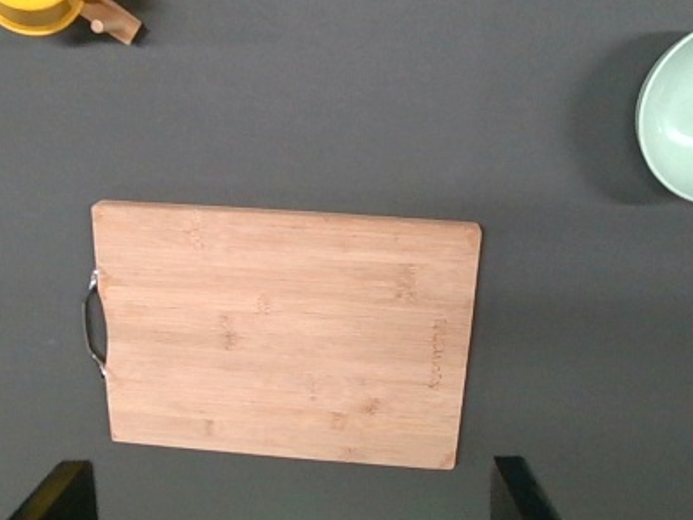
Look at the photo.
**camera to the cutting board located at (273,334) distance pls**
60.2 cm.

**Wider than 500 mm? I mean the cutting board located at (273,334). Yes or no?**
No.

